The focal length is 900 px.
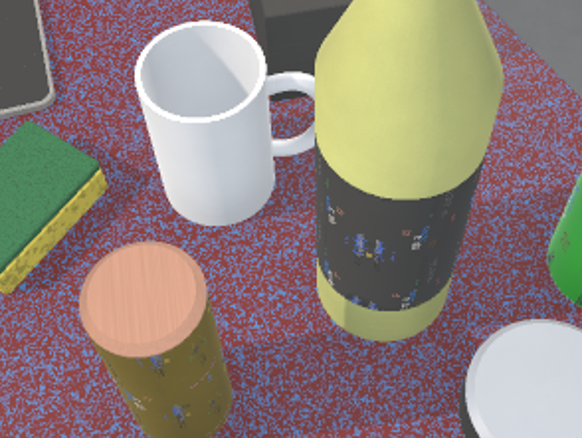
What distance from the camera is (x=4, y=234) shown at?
1.668 feet

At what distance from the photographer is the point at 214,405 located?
443 mm

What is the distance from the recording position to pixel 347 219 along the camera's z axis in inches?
15.76

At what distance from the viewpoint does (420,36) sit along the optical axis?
12.28 inches

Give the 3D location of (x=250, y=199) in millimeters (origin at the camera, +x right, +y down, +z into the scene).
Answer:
(-24, -12, 527)

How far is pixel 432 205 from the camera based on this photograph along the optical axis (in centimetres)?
37.7

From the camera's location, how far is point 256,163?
1.654 ft

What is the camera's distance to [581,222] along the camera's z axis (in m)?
0.46

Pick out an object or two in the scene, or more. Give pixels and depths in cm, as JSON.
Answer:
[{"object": "mug", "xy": [218, 149], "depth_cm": 47.3}, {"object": "bottle", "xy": [408, 84], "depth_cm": 32.3}]

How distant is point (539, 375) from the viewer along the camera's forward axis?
1.476ft
